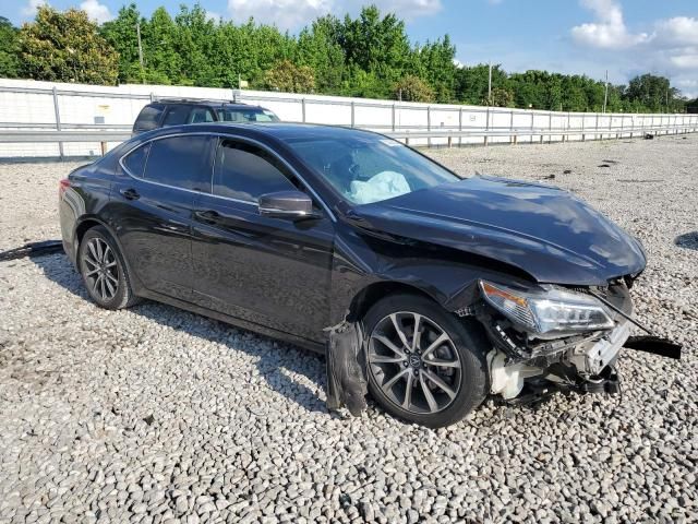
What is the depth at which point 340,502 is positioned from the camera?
2.61m

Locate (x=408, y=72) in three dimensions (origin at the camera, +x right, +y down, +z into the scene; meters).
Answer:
(6.52, -20.75, 62.09)

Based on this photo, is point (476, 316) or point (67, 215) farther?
point (67, 215)

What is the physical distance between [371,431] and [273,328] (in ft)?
3.40

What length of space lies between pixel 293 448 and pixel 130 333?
2201mm

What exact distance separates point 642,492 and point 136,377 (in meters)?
3.10

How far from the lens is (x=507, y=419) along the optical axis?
3.26m

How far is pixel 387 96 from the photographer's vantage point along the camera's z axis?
50469 mm

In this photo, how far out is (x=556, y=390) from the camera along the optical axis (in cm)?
312

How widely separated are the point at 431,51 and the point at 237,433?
67263 millimetres

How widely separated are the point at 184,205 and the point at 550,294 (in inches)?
107

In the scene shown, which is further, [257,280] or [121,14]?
[121,14]

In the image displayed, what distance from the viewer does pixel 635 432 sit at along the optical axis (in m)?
3.12

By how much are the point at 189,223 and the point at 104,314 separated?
4.90 ft

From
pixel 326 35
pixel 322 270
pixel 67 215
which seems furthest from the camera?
pixel 326 35

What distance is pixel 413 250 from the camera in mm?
3094

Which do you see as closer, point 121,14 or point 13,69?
point 13,69

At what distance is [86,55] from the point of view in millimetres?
35344

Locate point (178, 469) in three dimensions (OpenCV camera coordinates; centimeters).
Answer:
(-86, 105, 286)

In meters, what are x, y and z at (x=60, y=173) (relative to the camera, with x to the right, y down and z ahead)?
(-7.69, -2.37, 15.10)

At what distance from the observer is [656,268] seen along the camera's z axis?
20.8ft

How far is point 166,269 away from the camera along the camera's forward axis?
445cm

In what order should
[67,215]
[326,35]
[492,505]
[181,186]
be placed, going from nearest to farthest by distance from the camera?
[492,505], [181,186], [67,215], [326,35]
